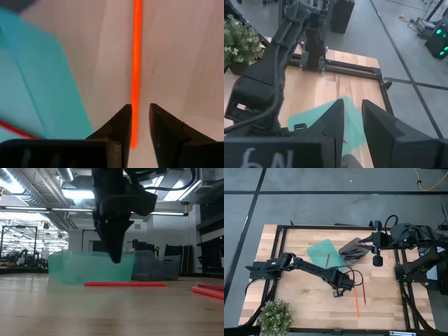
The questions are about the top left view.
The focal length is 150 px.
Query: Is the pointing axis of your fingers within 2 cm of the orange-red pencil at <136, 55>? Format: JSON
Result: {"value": false}
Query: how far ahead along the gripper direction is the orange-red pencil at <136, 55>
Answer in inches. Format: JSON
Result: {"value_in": 2.0}
